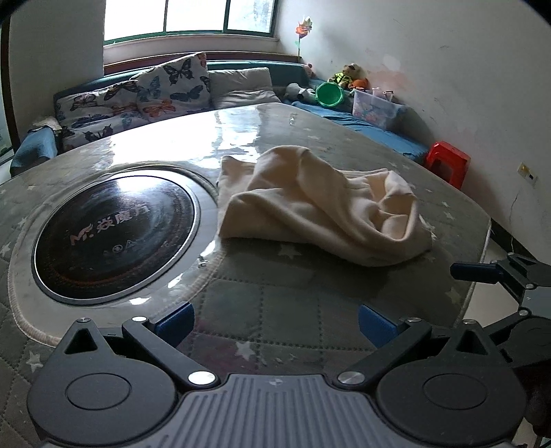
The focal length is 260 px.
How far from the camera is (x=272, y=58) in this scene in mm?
2167

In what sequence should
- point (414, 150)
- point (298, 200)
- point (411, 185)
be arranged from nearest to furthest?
1. point (298, 200)
2. point (411, 185)
3. point (414, 150)

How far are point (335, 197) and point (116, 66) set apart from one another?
2.202m

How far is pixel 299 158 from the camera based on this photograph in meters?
0.272

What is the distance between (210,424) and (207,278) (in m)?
0.180

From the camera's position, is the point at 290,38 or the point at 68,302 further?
the point at 290,38

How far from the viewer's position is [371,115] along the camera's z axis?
1741mm

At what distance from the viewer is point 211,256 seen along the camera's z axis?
0.783ft

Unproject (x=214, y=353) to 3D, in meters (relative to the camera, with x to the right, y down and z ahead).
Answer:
(-0.045, 0.081, 0.170)

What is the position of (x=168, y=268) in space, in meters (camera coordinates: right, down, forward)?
(-0.101, 0.026, 0.225)

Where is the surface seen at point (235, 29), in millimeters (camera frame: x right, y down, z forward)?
(-463, -2402, 2111)

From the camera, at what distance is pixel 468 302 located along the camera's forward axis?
0.229 metres

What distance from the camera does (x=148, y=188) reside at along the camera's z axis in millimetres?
318

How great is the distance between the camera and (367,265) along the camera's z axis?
0.791 feet

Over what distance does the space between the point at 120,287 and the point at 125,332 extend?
0.149 metres

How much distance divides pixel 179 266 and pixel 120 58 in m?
2.552

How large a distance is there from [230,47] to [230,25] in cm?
33.1

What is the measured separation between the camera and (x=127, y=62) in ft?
4.624

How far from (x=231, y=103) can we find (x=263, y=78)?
44.9 centimetres

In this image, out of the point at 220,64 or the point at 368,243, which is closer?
the point at 368,243

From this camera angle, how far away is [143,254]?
23.3 cm

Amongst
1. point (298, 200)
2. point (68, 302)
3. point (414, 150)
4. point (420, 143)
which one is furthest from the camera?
point (420, 143)

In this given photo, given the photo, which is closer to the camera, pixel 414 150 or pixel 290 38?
pixel 414 150
